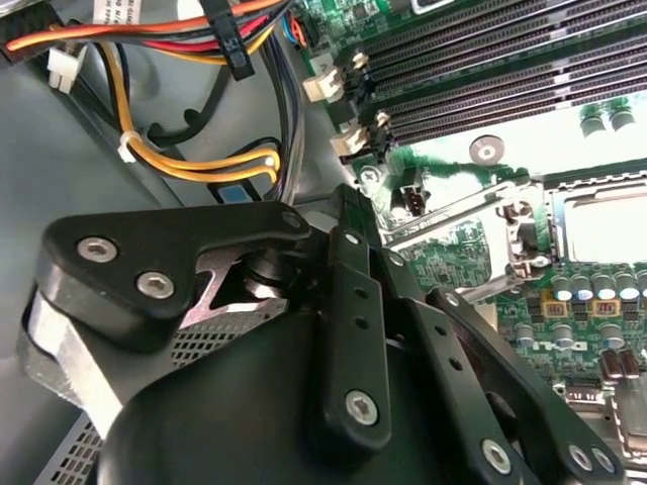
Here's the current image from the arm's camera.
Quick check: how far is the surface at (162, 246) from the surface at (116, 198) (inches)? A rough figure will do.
~5 in
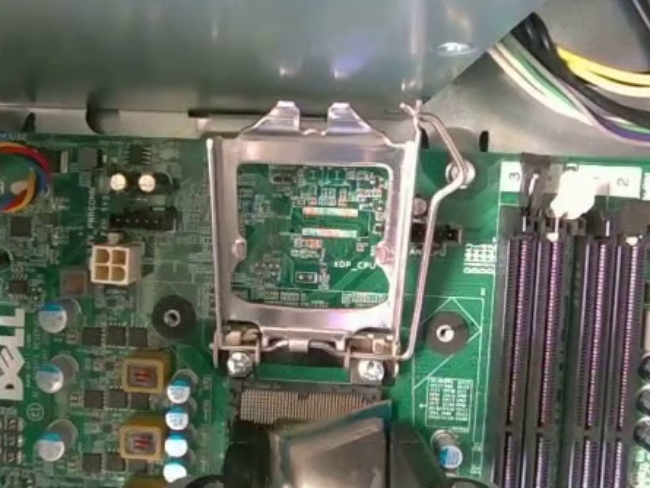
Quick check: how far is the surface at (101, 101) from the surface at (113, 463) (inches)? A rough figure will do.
~4 in
